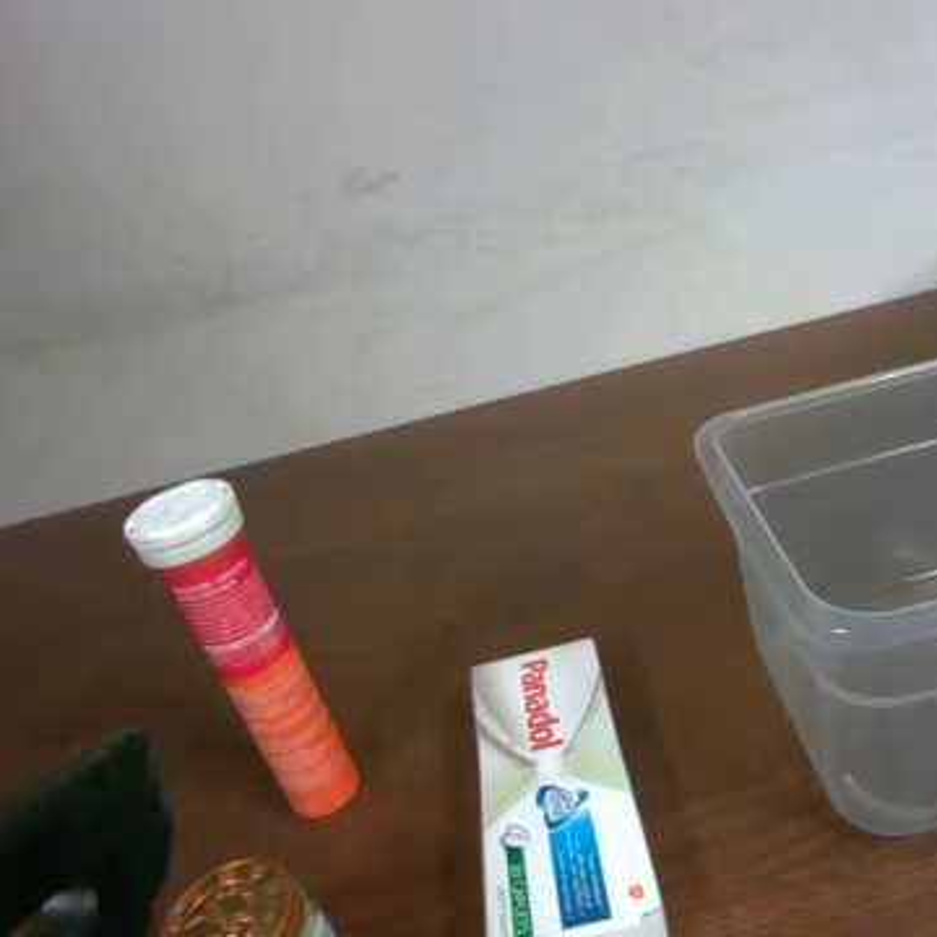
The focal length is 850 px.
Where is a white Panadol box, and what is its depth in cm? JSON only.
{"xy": [566, 855], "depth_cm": 25.5}
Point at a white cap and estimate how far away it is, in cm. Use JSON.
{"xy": [183, 521], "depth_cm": 25.3}
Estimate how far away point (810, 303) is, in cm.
63.8
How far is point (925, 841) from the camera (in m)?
0.26
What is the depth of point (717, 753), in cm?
31.0
